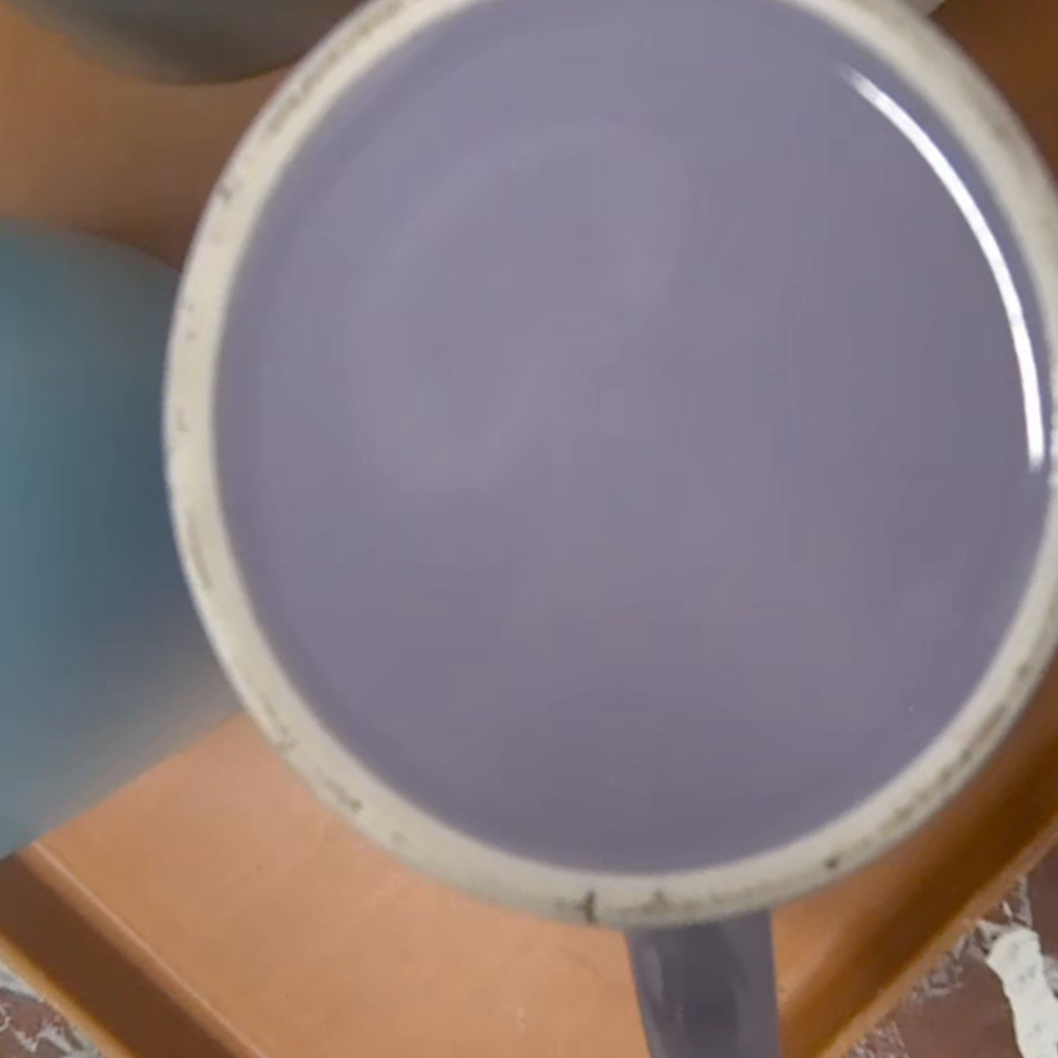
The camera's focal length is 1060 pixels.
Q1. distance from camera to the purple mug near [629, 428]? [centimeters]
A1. 8.4

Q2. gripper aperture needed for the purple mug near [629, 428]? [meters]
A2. 0.073

